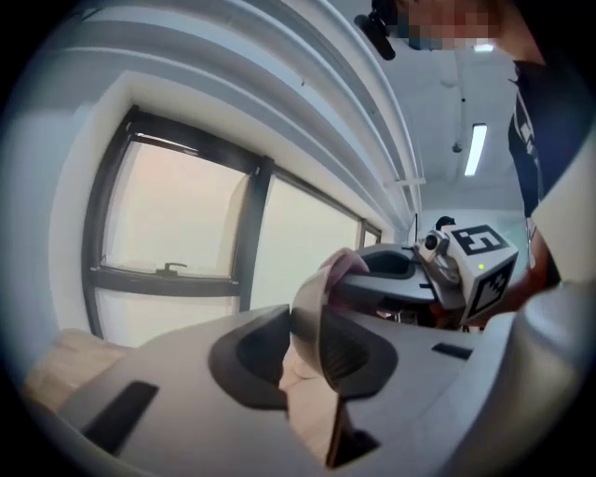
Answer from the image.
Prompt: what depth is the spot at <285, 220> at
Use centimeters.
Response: 108.1 cm

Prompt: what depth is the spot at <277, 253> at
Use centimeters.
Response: 103.0 cm

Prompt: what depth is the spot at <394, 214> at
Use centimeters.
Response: 209.0 cm

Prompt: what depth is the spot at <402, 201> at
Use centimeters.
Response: 161.7 cm

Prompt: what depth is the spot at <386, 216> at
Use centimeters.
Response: 201.4 cm

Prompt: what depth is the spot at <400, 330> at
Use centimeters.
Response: 5.1 cm

